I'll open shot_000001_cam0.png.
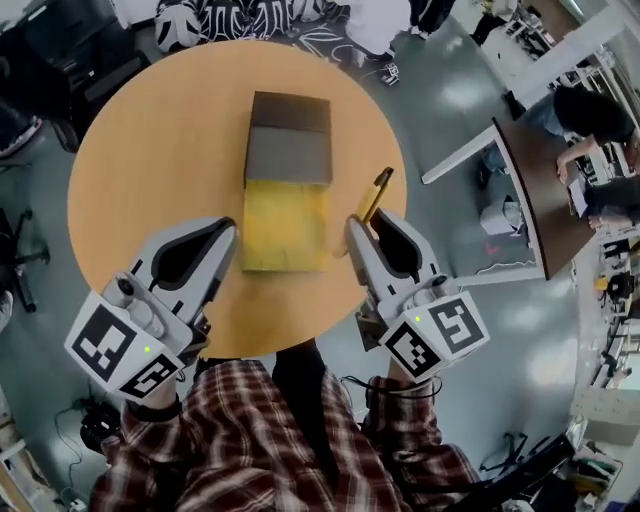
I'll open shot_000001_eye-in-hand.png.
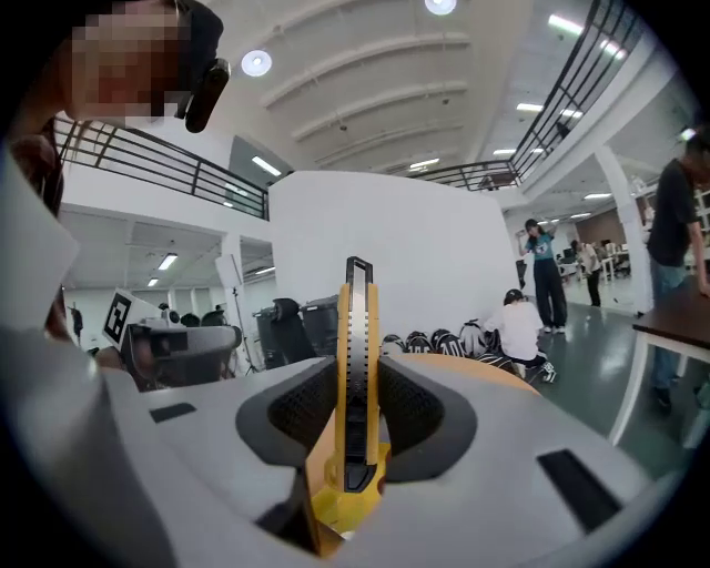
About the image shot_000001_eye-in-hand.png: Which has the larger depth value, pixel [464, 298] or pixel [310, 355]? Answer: pixel [464, 298]
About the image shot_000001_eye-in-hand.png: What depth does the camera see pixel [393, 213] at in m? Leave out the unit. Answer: 2.53
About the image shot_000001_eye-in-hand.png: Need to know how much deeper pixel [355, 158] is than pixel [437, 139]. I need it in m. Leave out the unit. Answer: 1.47
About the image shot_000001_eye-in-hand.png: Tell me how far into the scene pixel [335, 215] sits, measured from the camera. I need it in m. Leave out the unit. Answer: 2.89
